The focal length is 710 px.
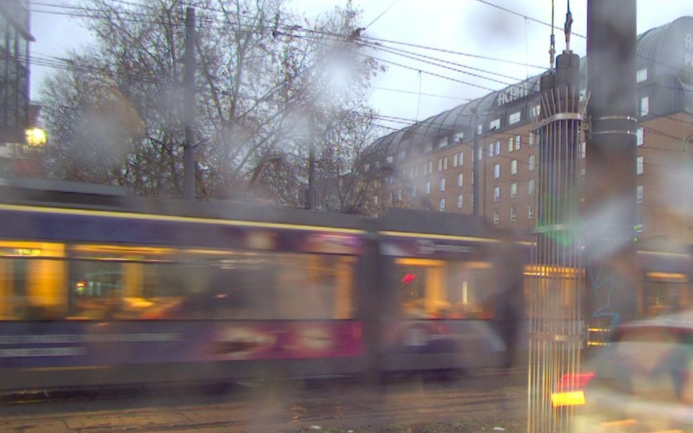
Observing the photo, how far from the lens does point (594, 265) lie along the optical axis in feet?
19.7

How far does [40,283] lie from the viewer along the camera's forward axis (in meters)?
11.7

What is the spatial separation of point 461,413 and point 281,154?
33.4 meters

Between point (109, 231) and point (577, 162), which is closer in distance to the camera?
point (577, 162)

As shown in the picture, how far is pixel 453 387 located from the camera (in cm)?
1237

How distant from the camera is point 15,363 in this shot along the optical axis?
11434 mm

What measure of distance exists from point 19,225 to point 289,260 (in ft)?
19.2

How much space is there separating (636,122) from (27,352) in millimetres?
9562

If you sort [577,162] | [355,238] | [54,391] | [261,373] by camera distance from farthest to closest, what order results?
[355,238], [261,373], [54,391], [577,162]

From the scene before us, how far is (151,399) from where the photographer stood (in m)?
12.0

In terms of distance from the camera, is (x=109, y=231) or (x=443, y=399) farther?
(x=109, y=231)

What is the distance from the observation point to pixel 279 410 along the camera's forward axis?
12989 millimetres

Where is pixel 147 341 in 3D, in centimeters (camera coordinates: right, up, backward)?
(-327, -202, -1223)

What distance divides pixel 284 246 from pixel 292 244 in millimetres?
177

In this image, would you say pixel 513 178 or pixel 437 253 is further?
pixel 437 253

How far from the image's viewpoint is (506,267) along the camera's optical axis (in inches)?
244

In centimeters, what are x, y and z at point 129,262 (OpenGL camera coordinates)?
(-352, -75, -1226)

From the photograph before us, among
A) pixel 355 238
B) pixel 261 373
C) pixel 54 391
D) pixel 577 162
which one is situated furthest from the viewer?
pixel 355 238

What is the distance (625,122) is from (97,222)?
8.84m

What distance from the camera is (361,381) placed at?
13.6m

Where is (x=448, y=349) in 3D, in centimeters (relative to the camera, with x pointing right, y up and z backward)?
(215, -269, -1477)

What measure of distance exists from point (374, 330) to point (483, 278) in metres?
8.01

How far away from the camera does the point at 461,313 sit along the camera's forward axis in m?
14.9
